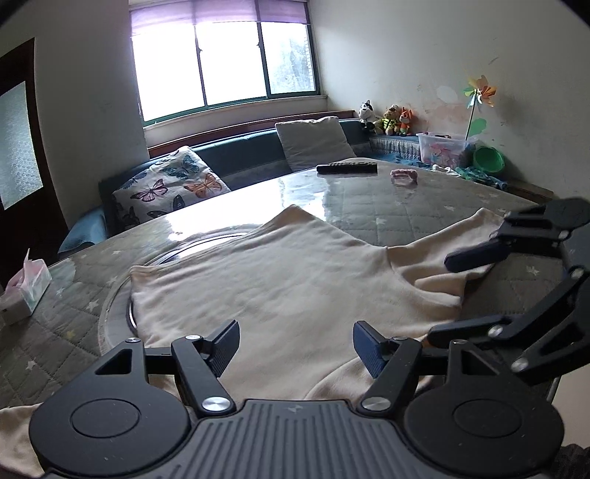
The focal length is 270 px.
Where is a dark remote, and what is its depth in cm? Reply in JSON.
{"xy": [343, 167], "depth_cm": 67.7}
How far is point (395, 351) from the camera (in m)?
0.098
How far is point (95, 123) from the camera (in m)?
1.317
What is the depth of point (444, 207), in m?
0.418
